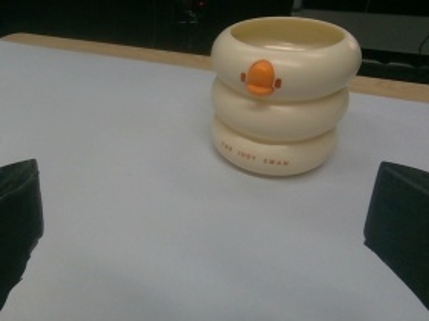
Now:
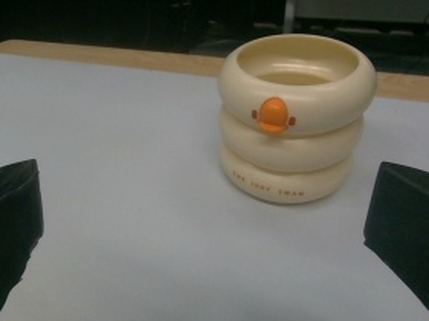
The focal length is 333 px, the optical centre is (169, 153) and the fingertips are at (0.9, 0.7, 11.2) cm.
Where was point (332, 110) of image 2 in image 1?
[316, 76]
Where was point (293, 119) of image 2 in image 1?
[279, 81]
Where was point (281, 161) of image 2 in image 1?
[267, 128]
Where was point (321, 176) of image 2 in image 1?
[306, 147]
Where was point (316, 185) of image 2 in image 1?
[302, 156]
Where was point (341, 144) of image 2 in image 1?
[326, 114]
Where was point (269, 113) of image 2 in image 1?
[257, 75]
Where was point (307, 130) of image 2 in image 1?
[293, 95]
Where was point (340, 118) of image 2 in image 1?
[325, 85]
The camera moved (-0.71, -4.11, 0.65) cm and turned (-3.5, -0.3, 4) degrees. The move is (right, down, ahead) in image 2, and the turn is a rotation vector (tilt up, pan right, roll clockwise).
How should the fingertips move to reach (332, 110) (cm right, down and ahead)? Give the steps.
Same point in image 1: (316, 76)
Lens distortion: small
Corrected for the turn = (316, 76) rotated by (3.5, 0.3, -4) degrees = (314, 44)
Parallax in y = 44 - 110 = -66 px
Pixels from centre = 44 - 153 = -109 px
Depth = (focal length * move down - pixels from centre * move ahead) / parallax = (333 * (-4.11) - (-109) * 0.65) / (-66) = (-1368.63 - (-70.85)) / (-66) = -1297.78 / (-66) = 19.7 cm
Right of the camera = (x - centre x) * depth / focal length = (332 - 169) * 19.7 / 333 = 9.6 cm
Down from the camera = (y - centre y) * depth / focal length = (110 - 153) * 19.7 / 333 = -2.5 cm
From the fingertips = (right, down, depth) - fingertips = (9.6, -2.5, 19.7) - (0.9, 0.7, 11.2) = (8.7, -3.2, 8.5) cm
Is that point where the fingertips would close? no
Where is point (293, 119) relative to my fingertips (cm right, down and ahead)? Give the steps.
Same point in image 1: (279, 81)
Lens distortion: small
Corrected for the turn = (279, 81) rotated by (3.5, 0.3, -4) degrees = (277, 52)
Parallax in y = 52 - 119 = -67 px
Pixels from centre = 52 - 153 = -101 px
Depth = (focal length * move down - pixels from centre * move ahead) / parallax = (333 * (-4.11) - (-101) * 0.65) / (-67) = (-1368.63 - (-65.65)) / (-67) = -1302.98 / (-67) = 19.4 cm
Right of the camera = (x - centre x) * depth / focal length = (293 - 169) * 19.4 / 333 = 7.2 cm
Down from the camera = (y - centre y) * depth / focal length = (119 - 153) * 19.4 / 333 = -2.0 cm
From the fingertips = (right, down, depth) - fingertips = (7.2, -2.0, 19.4) - (0.9, 0.7, 11.2) = (6.3, -2.7, 8.2) cm
Is that point where the fingertips would close? no
